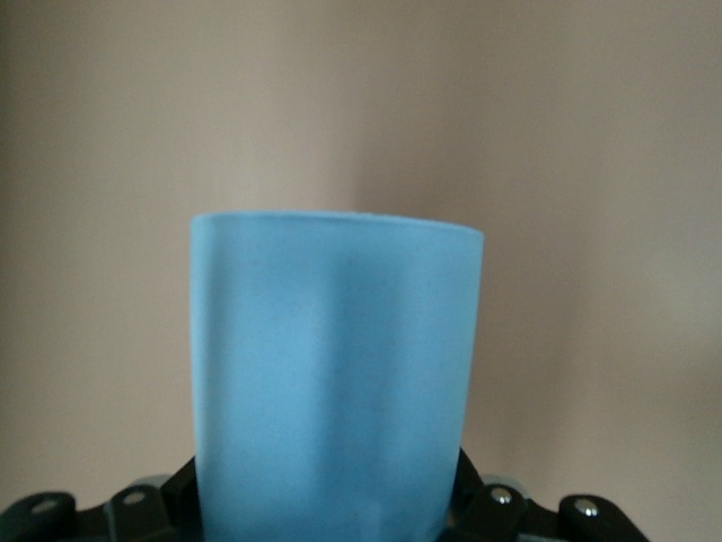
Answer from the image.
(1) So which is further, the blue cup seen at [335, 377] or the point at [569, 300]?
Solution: The point at [569, 300].
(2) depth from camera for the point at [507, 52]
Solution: 38.4 cm.
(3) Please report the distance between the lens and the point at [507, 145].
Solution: 39.3 cm.
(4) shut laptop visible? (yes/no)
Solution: No.
